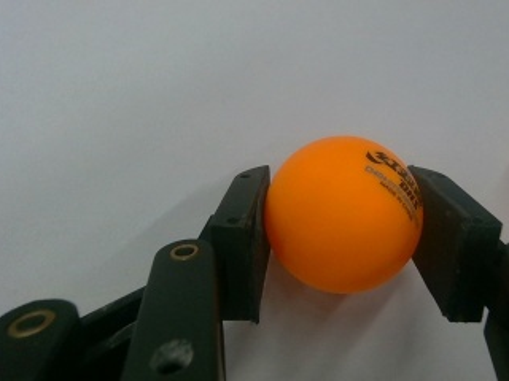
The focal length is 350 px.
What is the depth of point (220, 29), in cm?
15.4
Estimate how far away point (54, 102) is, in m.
0.128
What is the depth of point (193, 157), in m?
0.123
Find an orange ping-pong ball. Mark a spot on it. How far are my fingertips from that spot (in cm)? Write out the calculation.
Where the fingertips would meet: at (333, 196), depth ~ 11.2 cm
Orange ping-pong ball: at (342, 223), depth ~ 6.7 cm
Ahead = object depth - fingertip depth = 6.7 - 11.2 = -4.5 cm
Right of the fingertips ~ -0.2 cm
Down from the fingertips ~ 0.4 cm
Total distance = sqrt(ahead**2 + right**2 + down**2) = sqrt((-4.5)**2 + (-0.2)**2 + 0.4**2) = 4.5 cm
